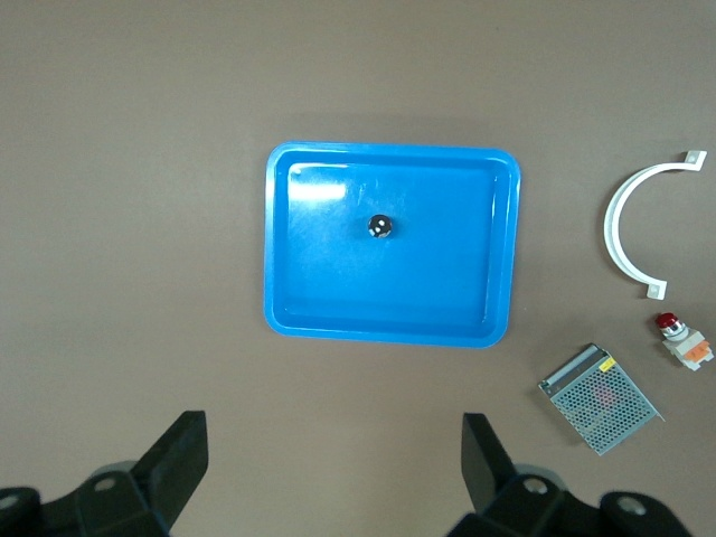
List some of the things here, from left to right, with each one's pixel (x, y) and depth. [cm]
- small black ball: [379, 226]; 55.8 cm
- blue plastic tray: [385, 243]; 60.9 cm
- metal power supply: [592, 391]; 58.1 cm
- white curved bracket: [694, 161]; 55.0 cm

